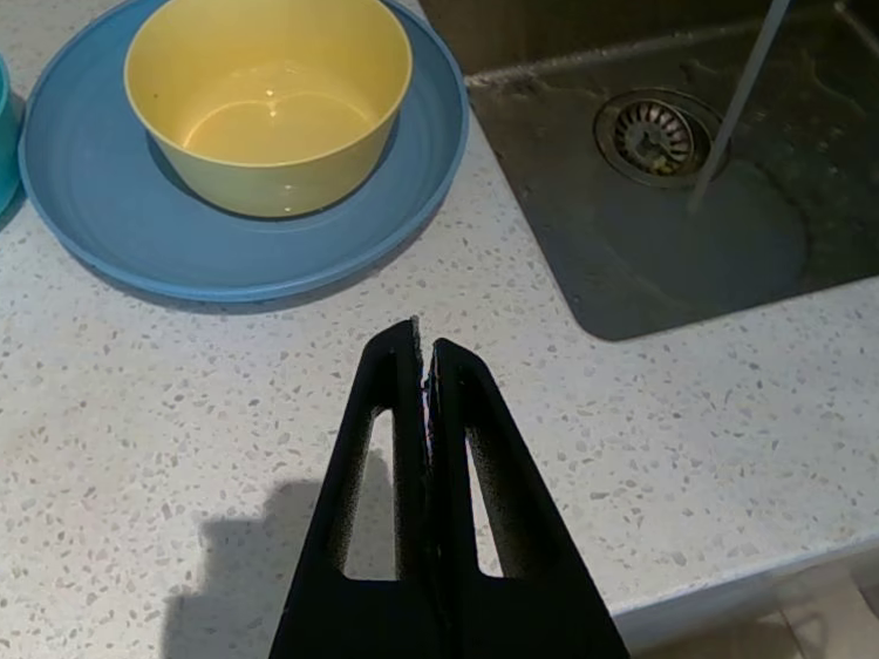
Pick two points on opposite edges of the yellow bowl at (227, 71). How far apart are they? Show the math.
Real span ≈ 11.6 cm
Endpoints: (135, 35), (387, 135)
Span in pixels = √((387 - 135)² + (135 - 35)²) = 271 px
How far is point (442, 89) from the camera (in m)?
0.35
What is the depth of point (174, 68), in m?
0.34
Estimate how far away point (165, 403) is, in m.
0.30
